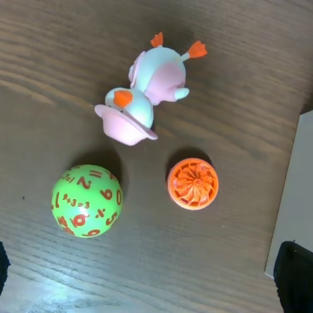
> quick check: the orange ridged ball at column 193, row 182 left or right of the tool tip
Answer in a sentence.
Relative to my fingers, the orange ridged ball at column 193, row 182 is on my right.
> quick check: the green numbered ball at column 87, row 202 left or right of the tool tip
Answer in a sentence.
Relative to my fingers, the green numbered ball at column 87, row 202 is on my left.
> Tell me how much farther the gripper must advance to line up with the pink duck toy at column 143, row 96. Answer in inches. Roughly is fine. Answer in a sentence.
The axial distance from the jaws to the pink duck toy at column 143, row 96 is 8 in.
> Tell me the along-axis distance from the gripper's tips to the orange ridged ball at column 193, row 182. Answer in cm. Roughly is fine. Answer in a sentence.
Depth-wise, along the approach, the orange ridged ball at column 193, row 182 lies in front of the fingers by 17 cm.
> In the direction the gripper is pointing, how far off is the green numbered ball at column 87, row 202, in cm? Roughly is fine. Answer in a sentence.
For the fingertips to be even with the green numbered ball at column 87, row 202, the arm must advance 12 cm.
